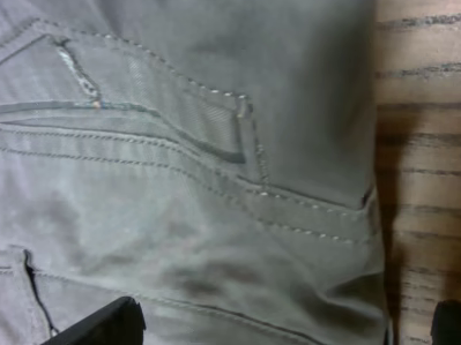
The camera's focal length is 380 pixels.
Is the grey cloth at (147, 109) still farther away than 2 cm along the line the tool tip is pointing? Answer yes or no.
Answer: Yes
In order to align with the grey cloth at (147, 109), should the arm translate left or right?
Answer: Left
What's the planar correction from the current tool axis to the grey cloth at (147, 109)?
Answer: Left by 4.4 cm and up by 4.3 cm
